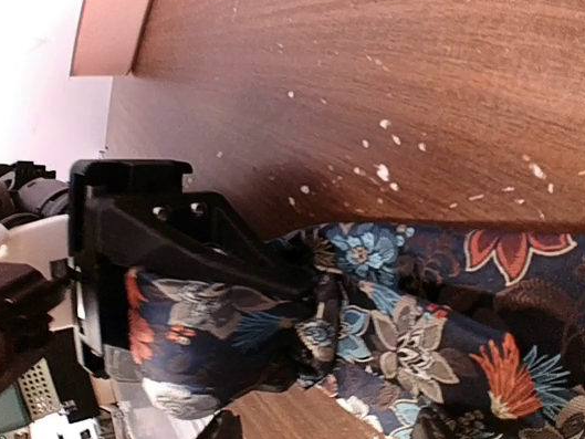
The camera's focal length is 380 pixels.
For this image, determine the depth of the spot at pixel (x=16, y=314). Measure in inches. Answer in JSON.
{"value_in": 3.7}

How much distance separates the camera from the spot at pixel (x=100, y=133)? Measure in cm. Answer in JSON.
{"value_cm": 67.3}

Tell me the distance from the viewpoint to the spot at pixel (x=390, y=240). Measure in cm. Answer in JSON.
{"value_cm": 10.5}

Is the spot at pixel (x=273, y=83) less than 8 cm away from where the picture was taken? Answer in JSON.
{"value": false}

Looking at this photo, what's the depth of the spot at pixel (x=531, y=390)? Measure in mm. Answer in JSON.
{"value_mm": 63}

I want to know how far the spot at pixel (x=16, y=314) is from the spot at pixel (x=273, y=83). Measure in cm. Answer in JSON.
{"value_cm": 13.9}

